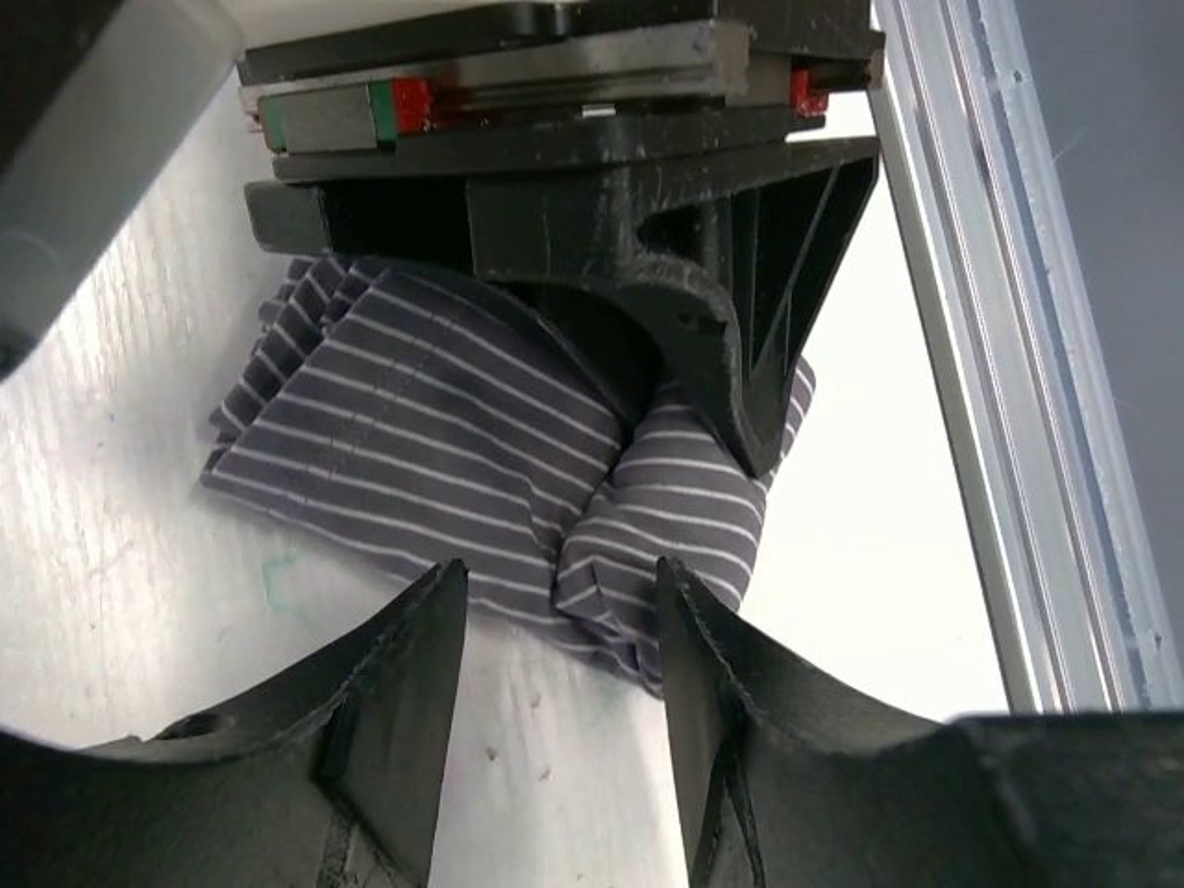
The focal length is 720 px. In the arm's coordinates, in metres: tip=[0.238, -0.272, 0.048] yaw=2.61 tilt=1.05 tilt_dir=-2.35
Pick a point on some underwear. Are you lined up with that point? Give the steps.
Underwear: pixel (463, 444)
Spot straight below the gripper: (525, 568)
Gap right in the image ≈ -0.016 m
Gap up in the image ≈ 0.029 m
Image right, in the arm's axes = (cos(yaw), sin(yaw)) = (cos(2.61), sin(2.61)) = (-0.862, 0.507)
Image up, in the arm's axes = (-sin(yaw), cos(yaw)) = (-0.507, -0.862)
Move = gap right * image right + gap up * image up = -0.016 * (-0.862, 0.507) + 0.029 * (-0.507, -0.862) = (-0.001, -0.033) m
New position = tip + move = (0.238, -0.272) + (-0.001, -0.033) = (0.237, -0.305) m
Distance to move = sqrt((-0.001)^2 + (-0.033)^2) = 0.033 m
Lined up (within 0.02 m)? 0.033 >= 0.02, so no
